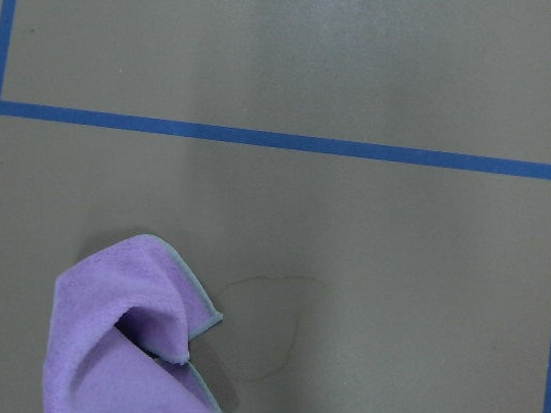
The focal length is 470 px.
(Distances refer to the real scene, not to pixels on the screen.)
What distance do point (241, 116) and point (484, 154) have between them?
0.16 m

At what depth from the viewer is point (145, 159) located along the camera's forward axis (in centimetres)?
32.5

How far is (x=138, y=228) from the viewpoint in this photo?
1.064ft

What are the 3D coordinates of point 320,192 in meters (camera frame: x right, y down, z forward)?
(0.030, -0.009, 0.316)

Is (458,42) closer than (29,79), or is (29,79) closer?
(458,42)

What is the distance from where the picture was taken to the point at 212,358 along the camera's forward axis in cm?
31.9

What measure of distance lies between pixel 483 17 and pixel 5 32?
0.33 meters

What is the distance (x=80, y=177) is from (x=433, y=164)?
0.788 ft

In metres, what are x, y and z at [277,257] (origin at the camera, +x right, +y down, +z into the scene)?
(0.001, 0.034, 0.317)

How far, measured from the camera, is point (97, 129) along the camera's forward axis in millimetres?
327

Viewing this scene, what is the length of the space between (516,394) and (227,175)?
23.6 cm

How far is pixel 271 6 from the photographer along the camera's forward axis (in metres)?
0.32

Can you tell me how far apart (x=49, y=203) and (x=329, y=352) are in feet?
0.71

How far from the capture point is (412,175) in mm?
312

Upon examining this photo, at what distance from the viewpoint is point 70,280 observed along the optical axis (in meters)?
0.28

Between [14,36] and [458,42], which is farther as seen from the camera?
[14,36]

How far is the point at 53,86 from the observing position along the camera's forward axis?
33.0 cm

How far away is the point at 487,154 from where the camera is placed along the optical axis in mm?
308

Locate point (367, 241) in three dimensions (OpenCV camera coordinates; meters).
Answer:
(0.061, 0.023, 0.313)

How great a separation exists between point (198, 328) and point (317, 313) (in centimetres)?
7.9
